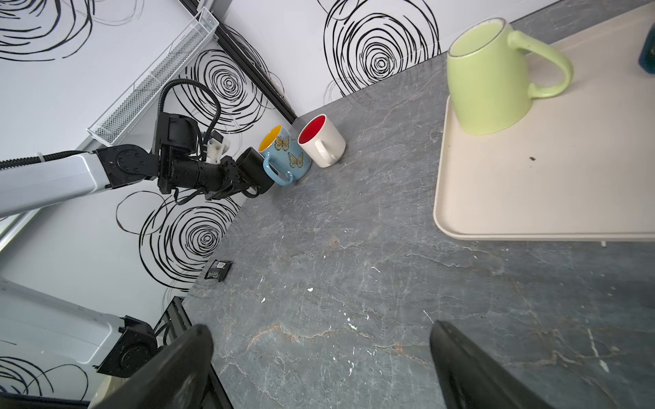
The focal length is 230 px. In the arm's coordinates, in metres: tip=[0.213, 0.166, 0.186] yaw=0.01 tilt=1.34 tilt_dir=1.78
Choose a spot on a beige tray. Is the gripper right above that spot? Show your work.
Beige tray: at (581, 193)
Going straight down, the gripper lands at: (457, 397)
Gap right in the picture ≈ 0.161 m
Gap up in the picture ≈ 0.126 m
Picture right, in the arm's axes = (cos(yaw), sin(yaw)) = (cos(0.01), sin(0.01)) = (1.000, 0.010)
Picture up, in the arm's axes = (-sin(yaw), cos(yaw)) = (-0.010, 1.000)
Move = gap right * picture right + gap up * picture up = 0.161 * (1.000, 0.010) + 0.126 * (-0.010, 1.000) = (0.160, 0.128) m
New position = tip + move = (0.213, 0.166) + (0.160, 0.128) = (0.373, 0.294) m
Distance to move = sqrt(0.160^2 + 0.128^2) = 0.205 m
Lined up (within 0.02 m)? 0.205 >= 0.02, so no
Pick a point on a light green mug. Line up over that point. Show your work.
Light green mug: at (492, 90)
Going straight down, the gripper lands at: (457, 397)
Gap right in the picture ≈ 0.157 m
Gap up in the picture ≈ 0.247 m
Picture right, in the arm's axes = (cos(yaw), sin(yaw)) = (cos(0.01), sin(0.01)) = (1.000, 0.010)
Picture up, in the arm's axes = (-sin(yaw), cos(yaw)) = (-0.010, 1.000)
Move = gap right * picture right + gap up * picture up = 0.157 * (1.000, 0.010) + 0.247 * (-0.010, 1.000) = (0.155, 0.249) m
New position = tip + move = (0.213, 0.166) + (0.155, 0.249) = (0.368, 0.415) m
Distance to move = sqrt(0.155^2 + 0.249^2) = 0.293 m
Lined up before moving (within 0.02 m)? 0.293 >= 0.02, so no
